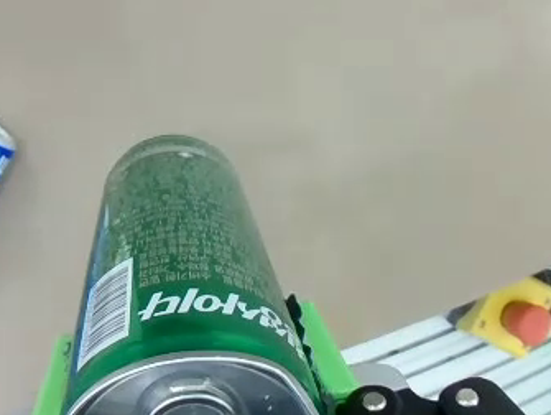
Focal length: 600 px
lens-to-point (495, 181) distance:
44.7 centimetres.
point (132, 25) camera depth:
40.2 centimetres.
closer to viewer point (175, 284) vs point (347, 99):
Point (175, 284).
